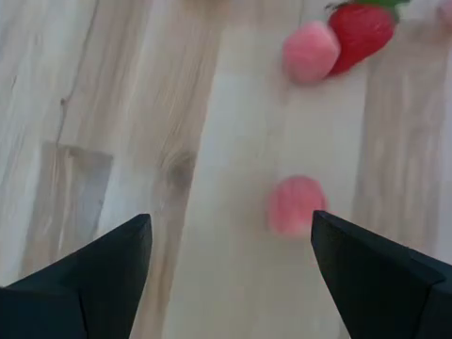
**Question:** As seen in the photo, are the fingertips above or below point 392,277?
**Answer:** above

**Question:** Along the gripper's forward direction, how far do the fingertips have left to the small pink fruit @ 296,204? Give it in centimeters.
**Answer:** 3.1cm

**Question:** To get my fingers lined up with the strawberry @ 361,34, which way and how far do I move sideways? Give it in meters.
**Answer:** right 0.071m

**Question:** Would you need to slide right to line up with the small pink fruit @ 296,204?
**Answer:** yes

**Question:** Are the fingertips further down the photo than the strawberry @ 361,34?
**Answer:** yes

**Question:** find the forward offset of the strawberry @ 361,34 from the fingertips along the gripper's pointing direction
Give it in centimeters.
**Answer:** 7.2cm

